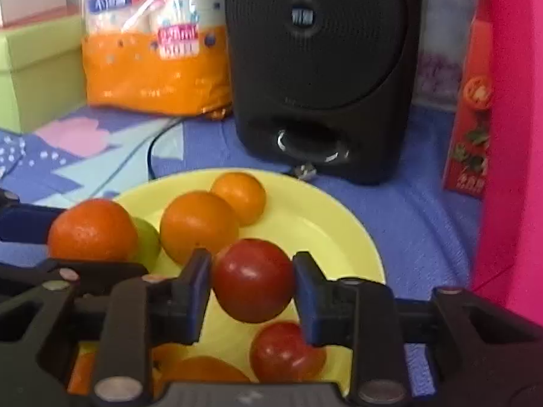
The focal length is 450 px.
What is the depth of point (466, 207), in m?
0.274
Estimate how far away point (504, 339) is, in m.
0.071
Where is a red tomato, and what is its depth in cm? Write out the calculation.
Position in the image: (254, 280)
Opposite edges: (220, 304), (287, 257)
Span in the image = sqrt((287 - 220)**2 + (304 - 257)**2) = 82 px
True span ~ 2.5 cm
Depth = focal length * true span / span in the image = 450 * 2.5 / 82 = 13.7 cm
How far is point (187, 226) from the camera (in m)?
0.237
